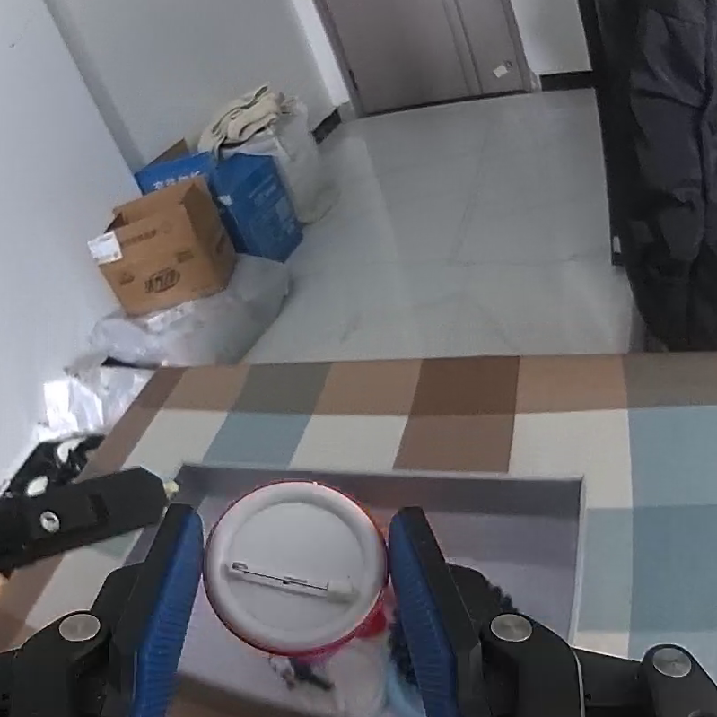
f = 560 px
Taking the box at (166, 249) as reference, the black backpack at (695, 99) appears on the right side in the photo.
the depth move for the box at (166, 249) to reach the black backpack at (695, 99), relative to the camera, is closer
